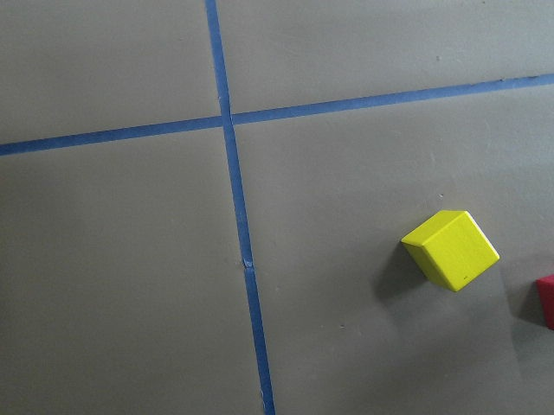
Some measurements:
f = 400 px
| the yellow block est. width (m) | 0.06 |
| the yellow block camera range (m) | 0.33 |
